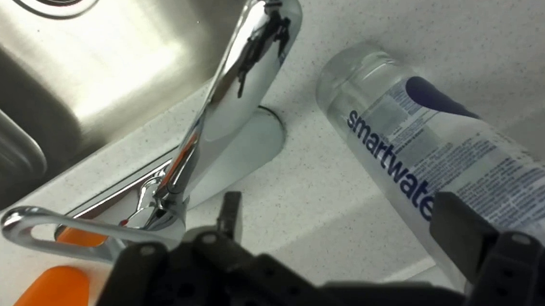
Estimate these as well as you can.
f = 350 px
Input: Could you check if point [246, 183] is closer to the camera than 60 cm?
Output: yes
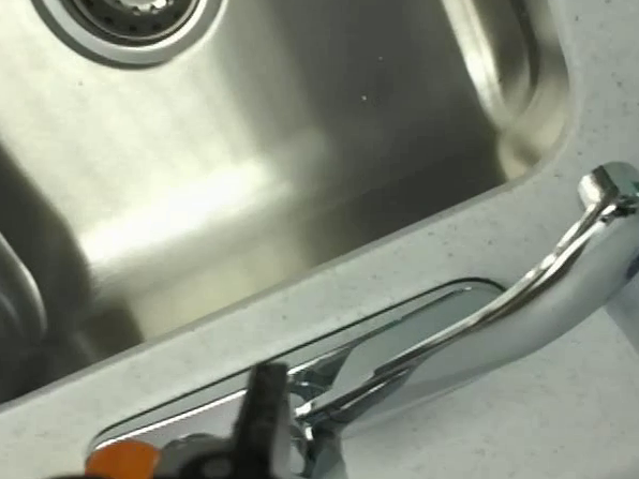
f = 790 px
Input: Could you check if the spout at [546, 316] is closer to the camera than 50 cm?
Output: yes
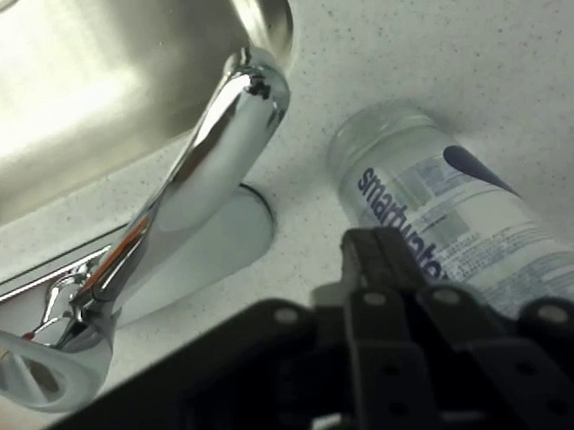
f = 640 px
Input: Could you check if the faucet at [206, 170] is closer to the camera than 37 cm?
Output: yes
